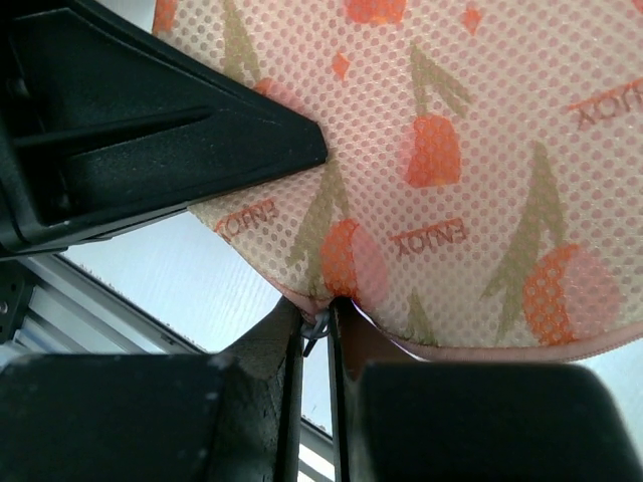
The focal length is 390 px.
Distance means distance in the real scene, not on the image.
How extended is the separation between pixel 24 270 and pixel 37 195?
27.6 centimetres

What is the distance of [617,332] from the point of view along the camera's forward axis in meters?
0.101

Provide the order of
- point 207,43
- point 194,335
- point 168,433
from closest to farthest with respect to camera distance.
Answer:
point 168,433
point 207,43
point 194,335

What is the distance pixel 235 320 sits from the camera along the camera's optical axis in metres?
0.267

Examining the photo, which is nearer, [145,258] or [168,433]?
[168,433]

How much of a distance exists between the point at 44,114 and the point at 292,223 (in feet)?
0.241

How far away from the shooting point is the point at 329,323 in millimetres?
115

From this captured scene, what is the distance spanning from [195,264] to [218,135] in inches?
7.00

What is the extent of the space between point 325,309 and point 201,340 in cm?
18.5

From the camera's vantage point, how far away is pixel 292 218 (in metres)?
0.121

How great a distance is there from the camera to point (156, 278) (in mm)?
286

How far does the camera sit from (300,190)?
12.1 cm

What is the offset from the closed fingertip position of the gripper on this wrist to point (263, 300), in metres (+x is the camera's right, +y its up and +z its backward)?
(-0.036, -0.022, -0.110)

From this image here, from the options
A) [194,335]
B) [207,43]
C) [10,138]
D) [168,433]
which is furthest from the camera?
[194,335]

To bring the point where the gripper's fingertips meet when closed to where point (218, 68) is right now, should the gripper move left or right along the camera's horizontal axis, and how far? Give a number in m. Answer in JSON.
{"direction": "left", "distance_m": 0.029}

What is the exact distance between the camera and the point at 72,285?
30.8 centimetres

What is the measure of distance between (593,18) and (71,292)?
0.354 metres

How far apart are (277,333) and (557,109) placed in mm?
91

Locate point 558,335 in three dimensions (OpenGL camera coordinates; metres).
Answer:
(0.063, -0.026, -0.105)

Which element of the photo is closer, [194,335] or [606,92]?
[606,92]

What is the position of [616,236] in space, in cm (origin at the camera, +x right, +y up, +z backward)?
(7.5, 0.1, -10.0)

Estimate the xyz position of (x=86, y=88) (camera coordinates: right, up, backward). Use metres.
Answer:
(-0.065, 0.042, -0.107)

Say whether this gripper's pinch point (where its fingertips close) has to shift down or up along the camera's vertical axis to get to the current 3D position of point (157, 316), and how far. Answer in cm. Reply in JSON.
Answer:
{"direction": "down", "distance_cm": 3.8}

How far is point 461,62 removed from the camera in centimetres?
10.7

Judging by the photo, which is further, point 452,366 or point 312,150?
point 312,150

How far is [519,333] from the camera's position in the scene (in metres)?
0.108

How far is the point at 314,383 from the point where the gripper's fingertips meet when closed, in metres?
0.126
